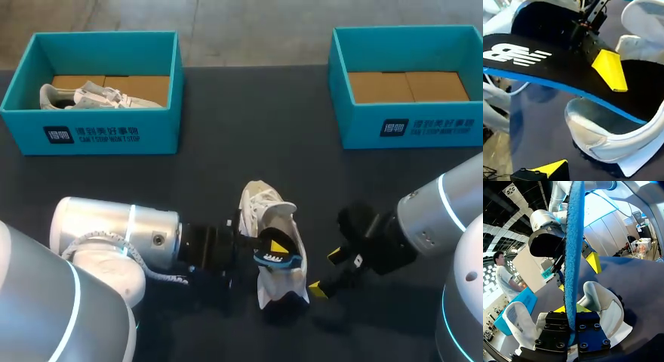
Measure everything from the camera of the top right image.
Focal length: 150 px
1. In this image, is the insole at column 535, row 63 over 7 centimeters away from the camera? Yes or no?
yes
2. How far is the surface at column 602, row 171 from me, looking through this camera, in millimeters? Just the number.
193
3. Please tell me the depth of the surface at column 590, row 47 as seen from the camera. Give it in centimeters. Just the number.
14.8
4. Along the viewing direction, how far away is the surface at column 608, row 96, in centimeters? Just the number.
11.6
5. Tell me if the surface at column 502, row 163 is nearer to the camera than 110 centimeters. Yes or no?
no
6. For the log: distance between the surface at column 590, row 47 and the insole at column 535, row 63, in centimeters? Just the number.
6.6
